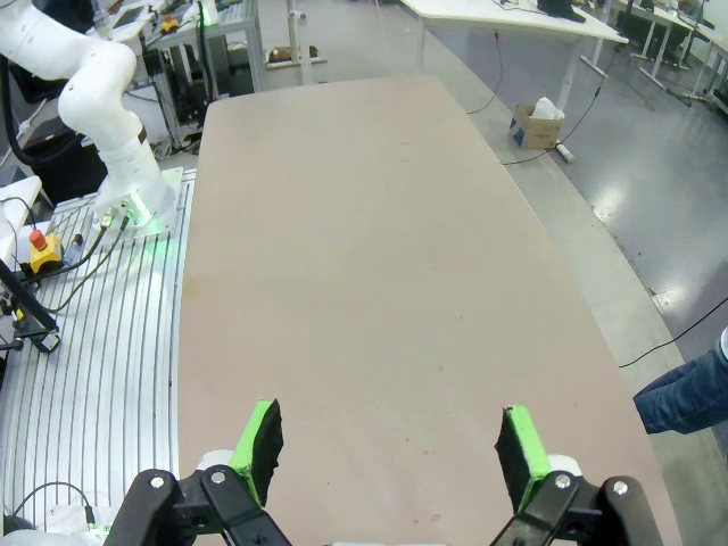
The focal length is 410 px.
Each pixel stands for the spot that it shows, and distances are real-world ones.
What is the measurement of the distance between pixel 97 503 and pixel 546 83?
3.77 meters

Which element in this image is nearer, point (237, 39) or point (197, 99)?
point (197, 99)

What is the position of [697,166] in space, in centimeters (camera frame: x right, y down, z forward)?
(265.1, -95.7, 237.3)

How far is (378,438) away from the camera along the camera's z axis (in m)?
0.46

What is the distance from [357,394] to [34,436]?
0.64 m

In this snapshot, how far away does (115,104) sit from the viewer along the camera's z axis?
60.7 cm

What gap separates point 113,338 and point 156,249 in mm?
227

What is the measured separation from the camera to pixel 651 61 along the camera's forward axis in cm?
367.4

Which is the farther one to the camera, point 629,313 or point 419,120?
point 629,313

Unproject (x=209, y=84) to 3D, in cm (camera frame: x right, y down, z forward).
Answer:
(-94.4, -122.8, 214.9)

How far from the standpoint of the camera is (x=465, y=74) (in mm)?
2926

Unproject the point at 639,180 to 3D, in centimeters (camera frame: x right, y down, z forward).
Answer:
(180.5, -69.9, 219.3)

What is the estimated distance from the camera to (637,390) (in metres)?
1.40

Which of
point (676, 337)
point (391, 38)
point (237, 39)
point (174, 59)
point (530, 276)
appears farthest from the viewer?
point (391, 38)

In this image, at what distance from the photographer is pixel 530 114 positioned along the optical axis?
2177mm

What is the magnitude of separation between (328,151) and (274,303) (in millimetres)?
363

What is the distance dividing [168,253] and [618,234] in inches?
83.06

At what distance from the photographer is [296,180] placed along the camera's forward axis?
0.73 metres

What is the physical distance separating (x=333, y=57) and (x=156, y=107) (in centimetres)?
165.6

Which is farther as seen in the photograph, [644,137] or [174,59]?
[644,137]

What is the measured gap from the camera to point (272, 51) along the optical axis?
308.3 centimetres

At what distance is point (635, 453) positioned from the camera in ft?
1.39

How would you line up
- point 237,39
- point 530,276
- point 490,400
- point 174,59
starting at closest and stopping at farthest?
point 490,400 < point 530,276 < point 174,59 < point 237,39
